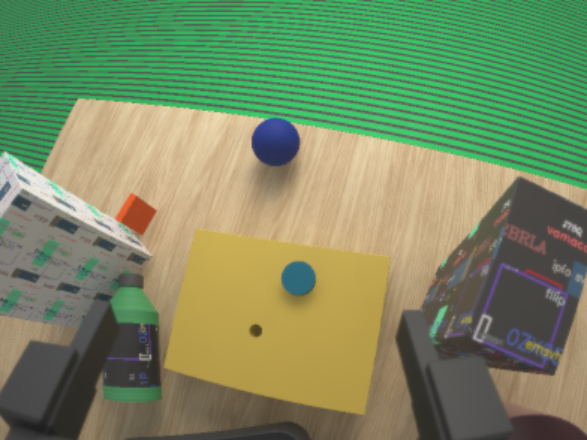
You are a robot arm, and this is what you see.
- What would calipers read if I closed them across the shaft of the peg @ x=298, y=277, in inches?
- Approx. 1.3 inches
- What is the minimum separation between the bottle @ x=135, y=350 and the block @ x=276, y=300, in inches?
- Approx. 0.7 inches
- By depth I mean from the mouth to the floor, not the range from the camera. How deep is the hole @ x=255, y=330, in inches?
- Approx. 0.6 inches
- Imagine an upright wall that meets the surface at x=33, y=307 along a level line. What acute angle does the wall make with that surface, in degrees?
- Approx. 0 degrees
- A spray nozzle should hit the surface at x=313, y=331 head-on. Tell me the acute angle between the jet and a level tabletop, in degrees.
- Approx. 90 degrees
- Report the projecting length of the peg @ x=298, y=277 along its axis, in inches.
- Approx. 0.3 inches
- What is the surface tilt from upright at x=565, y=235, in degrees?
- Approx. 90 degrees
